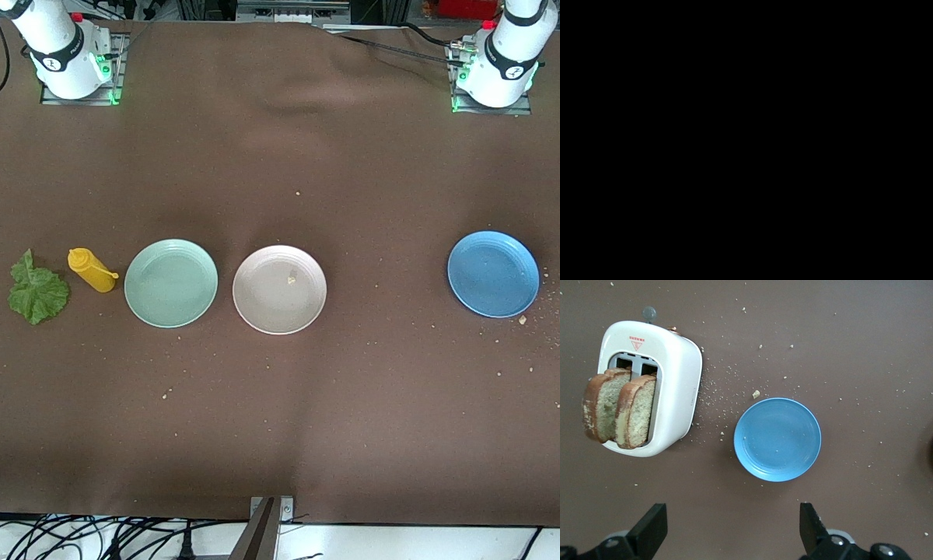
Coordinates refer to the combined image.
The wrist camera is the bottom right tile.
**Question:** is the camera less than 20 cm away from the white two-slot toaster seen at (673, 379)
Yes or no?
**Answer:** no

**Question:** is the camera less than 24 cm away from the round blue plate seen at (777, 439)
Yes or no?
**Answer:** no

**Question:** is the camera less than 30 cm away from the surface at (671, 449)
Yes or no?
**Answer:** no

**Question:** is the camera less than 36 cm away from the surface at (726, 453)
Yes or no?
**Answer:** no

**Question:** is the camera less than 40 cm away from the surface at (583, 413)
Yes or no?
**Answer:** yes

